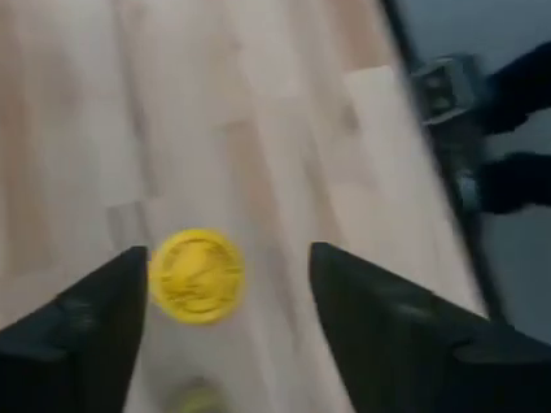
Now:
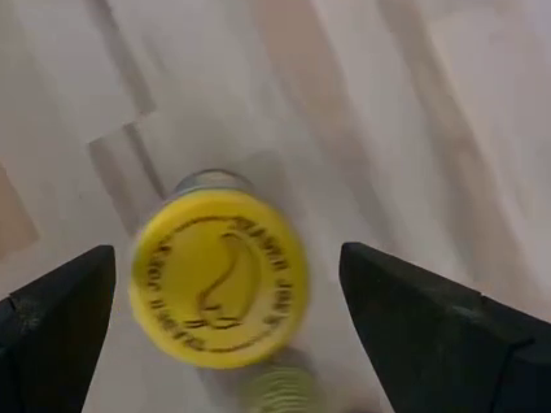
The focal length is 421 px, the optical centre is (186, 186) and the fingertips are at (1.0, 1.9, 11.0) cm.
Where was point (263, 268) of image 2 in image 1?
[223, 271]
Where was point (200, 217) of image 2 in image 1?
[197, 238]
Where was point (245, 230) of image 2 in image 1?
[218, 249]
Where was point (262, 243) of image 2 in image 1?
[225, 257]
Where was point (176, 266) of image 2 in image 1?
[180, 261]
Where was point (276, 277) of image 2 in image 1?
[230, 277]
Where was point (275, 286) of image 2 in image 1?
[229, 281]
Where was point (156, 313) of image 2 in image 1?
[163, 284]
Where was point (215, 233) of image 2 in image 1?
[203, 247]
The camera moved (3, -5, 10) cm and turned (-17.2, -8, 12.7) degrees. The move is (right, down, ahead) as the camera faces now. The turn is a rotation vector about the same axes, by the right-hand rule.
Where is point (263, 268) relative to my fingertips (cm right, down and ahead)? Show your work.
In image 1: (223, 271)
Lens distortion: small
Corrected for the turn = (223, 271) rotated by (17.2, 8, -12.7) degrees = (287, 128)
Shift in y = 128 − 268 = -140 px
Pixels from centre = 128 − 186 = -58 px
Depth = (focal length × move down − pixels from centre × move ahead) / shift = (421 × (-5) − (-58) × 10) / (-140) = (-2105 − (-580)) / (-140) = -1525 / (-140) = 10.9 cm
Right of the camera = (x − centre x) × depth / focal length = (263 − 186) × 10.9 / 421 = 2.0 cm
Down from the camera = (y − centre y) × depth / focal length = (268 − 186) × 10.9 / 421 = 2.1 cm
From the fingertips = (right, down, depth) − fingertips = (2.0, 2.1, 10.9) − (1.0, 1.9, 11.0) = (1.0, 0.2, -0.1) cm
Would the fingertips close on that exact spot? yes
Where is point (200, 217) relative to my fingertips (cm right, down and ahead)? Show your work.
In image 1: (197, 238)
Lens distortion: small
Corrected for the turn = (197, 238) rotated by (17.2, 8, -12.7) degrees = (254, 101)
Shift in y = 101 − 217 = -116 px
Pixels from centre = 101 − 186 = -85 px
Depth = (focal length × move down − pixels from centre × move ahead) / shift = (421 × (-5) − (-85) × 10) / (-116) = (-2105 − (-850)) / (-116) = -1255 / (-116) = 10.8 cm
Right of the camera = (x − centre x) × depth / focal length = (200 − 186) × 10.8 / 421 = 0.4 cm
Down from the camera = (y − centre y) × depth / focal length = (217 − 186) × 10.8 / 421 = 0.8 cm
From the fingertips = (right, down, depth) − fingertips = (0.4, 0.8, 10.8) − (1.0, 1.9, 11.0) = (-0.6, -1.1, -0.2) cm
Would the fingertips close on that exact spot? maybe
